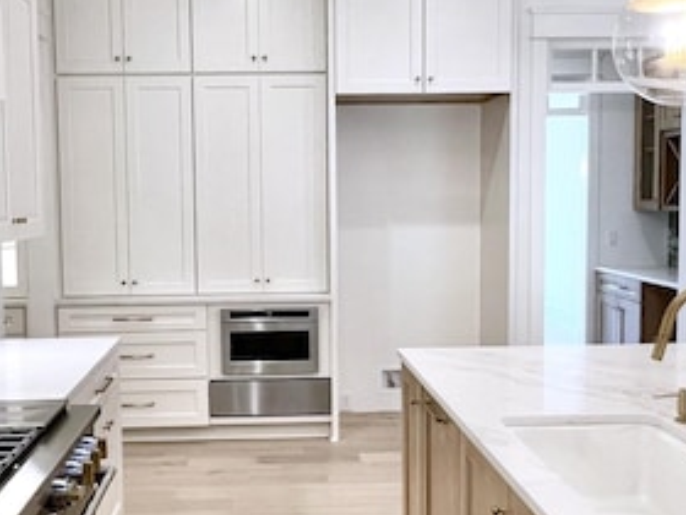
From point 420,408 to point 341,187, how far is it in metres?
2.58

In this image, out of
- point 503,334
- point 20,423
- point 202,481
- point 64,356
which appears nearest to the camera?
point 20,423

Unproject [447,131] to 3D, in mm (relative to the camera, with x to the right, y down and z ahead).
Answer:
(642, -793, 5065)

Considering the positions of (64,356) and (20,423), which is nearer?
(20,423)

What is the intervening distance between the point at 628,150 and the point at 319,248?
2.14 m

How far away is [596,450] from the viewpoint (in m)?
2.05

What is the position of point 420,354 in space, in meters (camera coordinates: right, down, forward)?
(0.26, 0.33, 2.78)

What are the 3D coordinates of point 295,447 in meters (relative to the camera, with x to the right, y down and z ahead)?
(-0.27, 1.05, 4.44)

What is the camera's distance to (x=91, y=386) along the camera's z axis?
8.50 ft

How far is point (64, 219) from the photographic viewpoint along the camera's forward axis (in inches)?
172

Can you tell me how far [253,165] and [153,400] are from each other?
143 cm

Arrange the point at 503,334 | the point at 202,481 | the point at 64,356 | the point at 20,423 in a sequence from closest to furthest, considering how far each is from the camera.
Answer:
1. the point at 20,423
2. the point at 64,356
3. the point at 202,481
4. the point at 503,334

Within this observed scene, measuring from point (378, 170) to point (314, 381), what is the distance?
1.41 metres

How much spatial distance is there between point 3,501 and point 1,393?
0.86 metres

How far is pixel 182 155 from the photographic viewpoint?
443 cm

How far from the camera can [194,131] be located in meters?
4.43

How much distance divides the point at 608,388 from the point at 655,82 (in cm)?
93

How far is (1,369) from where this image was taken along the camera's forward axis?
255cm

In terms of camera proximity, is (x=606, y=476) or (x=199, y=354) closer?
(x=606, y=476)

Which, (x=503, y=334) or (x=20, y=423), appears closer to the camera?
(x=20, y=423)

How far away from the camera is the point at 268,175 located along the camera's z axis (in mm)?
4485

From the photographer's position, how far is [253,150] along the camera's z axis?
4.47 m

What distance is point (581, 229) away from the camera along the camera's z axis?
5221 millimetres
